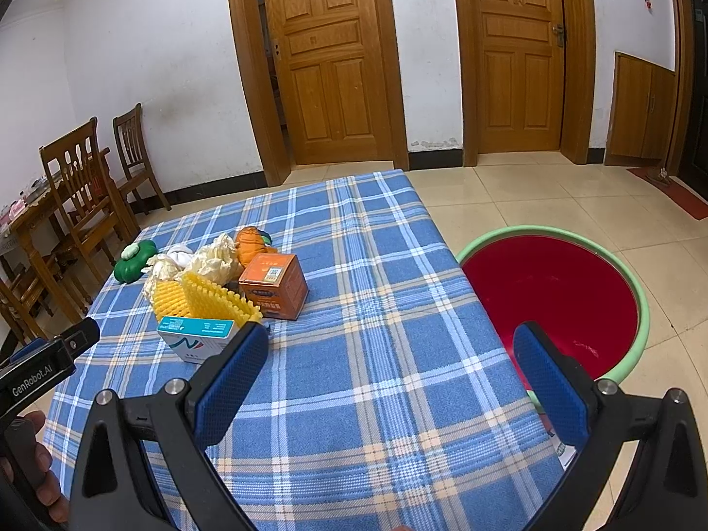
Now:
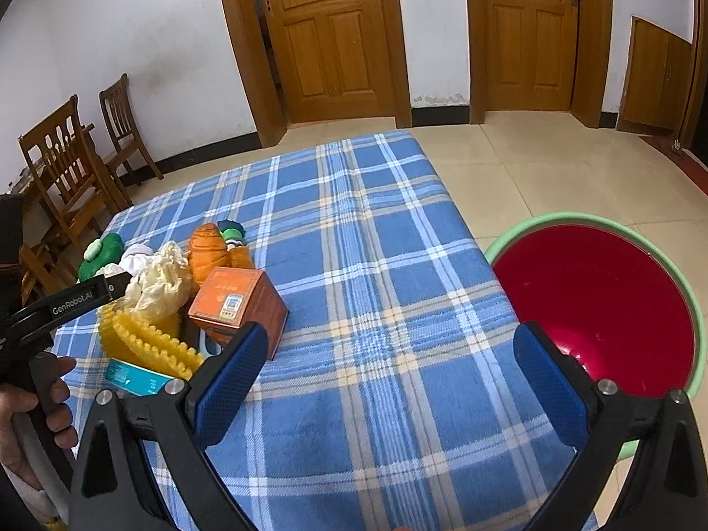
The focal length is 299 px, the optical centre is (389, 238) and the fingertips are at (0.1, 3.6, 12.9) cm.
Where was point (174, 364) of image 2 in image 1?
[231, 306]
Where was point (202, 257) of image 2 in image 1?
[247, 247]
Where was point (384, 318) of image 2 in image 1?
[378, 292]
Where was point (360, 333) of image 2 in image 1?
[361, 301]
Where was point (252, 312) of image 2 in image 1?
[287, 279]
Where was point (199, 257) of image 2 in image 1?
[245, 247]
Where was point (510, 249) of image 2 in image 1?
[478, 253]
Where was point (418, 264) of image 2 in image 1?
[404, 259]
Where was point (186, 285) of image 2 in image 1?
[234, 266]
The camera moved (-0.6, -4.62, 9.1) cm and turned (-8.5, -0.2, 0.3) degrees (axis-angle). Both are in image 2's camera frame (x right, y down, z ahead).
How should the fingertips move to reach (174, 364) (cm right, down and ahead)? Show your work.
In image 1: (231, 306)
Lens distortion: too large to triangulate
Depth ≈ 12.1 cm
Right of the camera ≈ -11.7 cm
Down from the camera ≈ 6.9 cm
From the fingertips = (right, down, depth) - fingertips = (-11.7, 6.9, 12.1) - (0.1, 3.6, 12.9) = (-11.8, 3.3, -0.8) cm
Between the fingers? no
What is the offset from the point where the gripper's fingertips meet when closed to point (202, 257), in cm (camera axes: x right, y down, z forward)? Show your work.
In image 1: (247, 247)
Lens distortion: large, but it has little effect on this depth
Corrected for the turn = (247, 247) rotated by (8.5, 0.2, -0.3) degrees = (247, 203)
Parallax in y = 203 - 257 = -54 px
Pixels from centre = 203 - 238 = -35 px
Depth = (focal length * move down - pixels from centre * move ahead) / parallax = (299 * (-4.62) - (-35) * 9.1) / (-54) = (-1381.38 - (-318.5)) / (-54) = -1062.88 / (-54) = 19.7 cm
Right of the camera ≈ -14.5 cm
Down from the camera ≈ 1.5 cm
From the fingertips = (right, down, depth) - fingertips = (-14.5, 1.5, 19.7) - (0.1, 3.6, 12.9) = (-14.6, -2.1, 6.8) cm
Between the fingers? no
